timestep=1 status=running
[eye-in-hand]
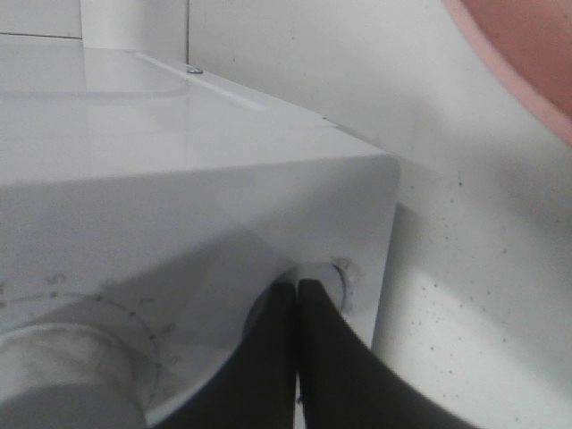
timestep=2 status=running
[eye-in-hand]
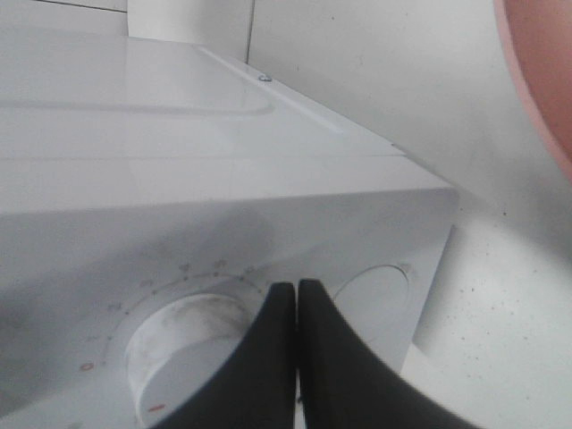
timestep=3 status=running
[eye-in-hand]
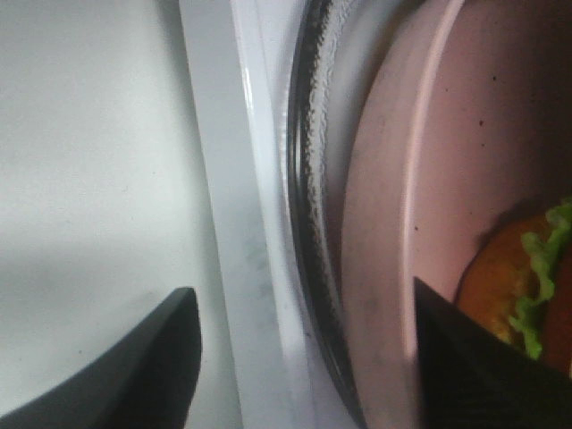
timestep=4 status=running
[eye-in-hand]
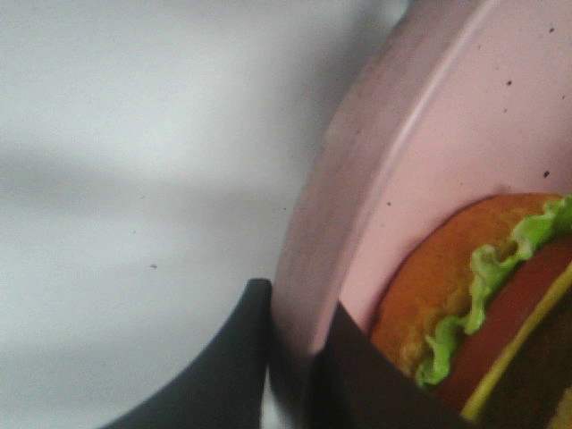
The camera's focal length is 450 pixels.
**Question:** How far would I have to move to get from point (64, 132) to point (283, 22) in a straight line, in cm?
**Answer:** Estimated: 9.1 centimetres.

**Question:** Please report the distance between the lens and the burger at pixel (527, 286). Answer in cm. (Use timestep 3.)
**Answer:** That's 14.4 centimetres.

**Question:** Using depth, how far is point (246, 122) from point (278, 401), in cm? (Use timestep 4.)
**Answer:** My estimate is 11.2 centimetres.

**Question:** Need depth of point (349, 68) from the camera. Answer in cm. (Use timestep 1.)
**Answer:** It's about 16.5 centimetres away.

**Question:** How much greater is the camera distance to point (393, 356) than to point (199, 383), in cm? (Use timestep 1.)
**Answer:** Point (393, 356) is 4.9 centimetres farther back.

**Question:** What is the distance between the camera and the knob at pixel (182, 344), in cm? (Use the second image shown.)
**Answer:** Somewhere near 10.5 centimetres.

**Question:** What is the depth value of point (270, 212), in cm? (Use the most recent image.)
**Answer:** Close to 19.6 centimetres.

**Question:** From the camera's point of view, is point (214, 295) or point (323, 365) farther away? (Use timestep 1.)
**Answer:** Point (214, 295) is farther.

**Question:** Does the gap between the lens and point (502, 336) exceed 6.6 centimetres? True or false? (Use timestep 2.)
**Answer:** true

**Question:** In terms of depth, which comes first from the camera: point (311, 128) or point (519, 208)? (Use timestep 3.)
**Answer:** That would be point (311, 128).

